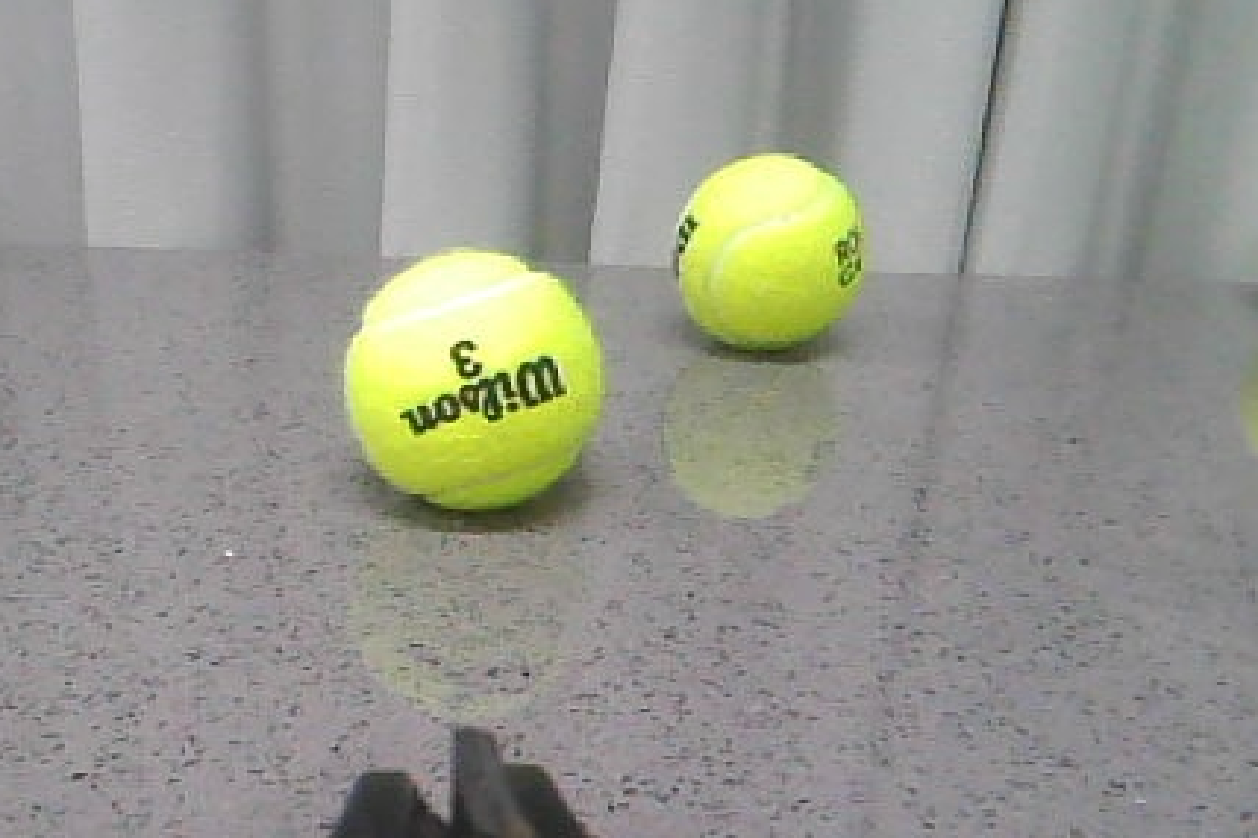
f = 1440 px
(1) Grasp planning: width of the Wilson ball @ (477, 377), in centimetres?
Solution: The true width of the Wilson ball @ (477, 377) is 7.0 cm.
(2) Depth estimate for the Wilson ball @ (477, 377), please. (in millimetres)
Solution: Looking through the camera, the Wilson ball @ (477, 377) is about 371 mm away.
